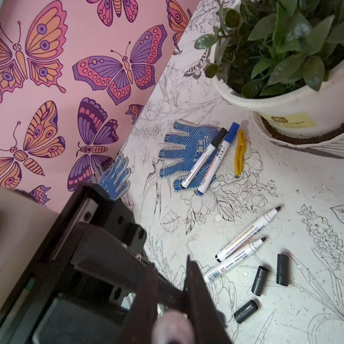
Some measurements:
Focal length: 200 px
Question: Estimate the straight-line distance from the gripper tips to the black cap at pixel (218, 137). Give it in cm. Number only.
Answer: 30.3

